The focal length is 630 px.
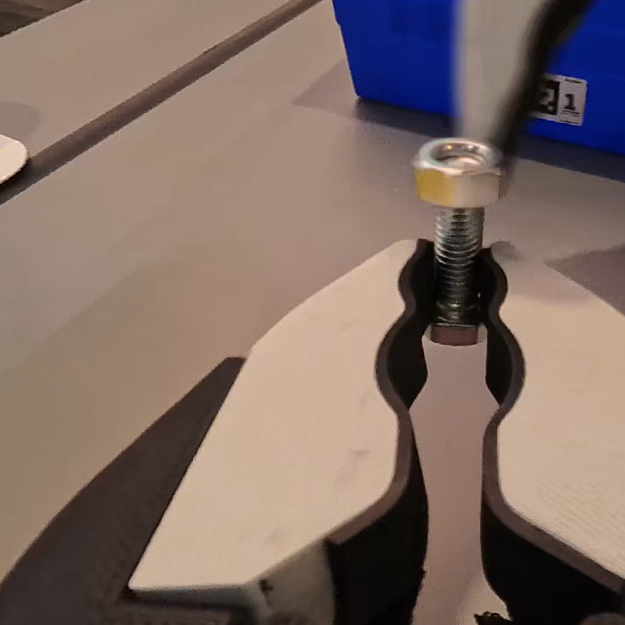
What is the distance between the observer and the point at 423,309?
0.400 ft

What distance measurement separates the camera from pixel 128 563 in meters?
0.074

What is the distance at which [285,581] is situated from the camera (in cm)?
6.8

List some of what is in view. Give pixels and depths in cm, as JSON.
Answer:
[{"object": "blue bin", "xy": [604, 60], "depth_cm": 29.9}, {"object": "hex nut", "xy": [458, 177], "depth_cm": 10.6}, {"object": "steel bolt", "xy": [454, 262], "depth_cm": 11.9}, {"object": "grey table", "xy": [119, 230], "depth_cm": 35.9}]

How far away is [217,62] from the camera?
0.483 meters

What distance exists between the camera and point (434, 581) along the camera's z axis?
20.6 cm

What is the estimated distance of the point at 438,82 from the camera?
1.218 feet

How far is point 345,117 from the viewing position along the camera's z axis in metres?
0.407

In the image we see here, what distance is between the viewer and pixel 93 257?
0.347 m
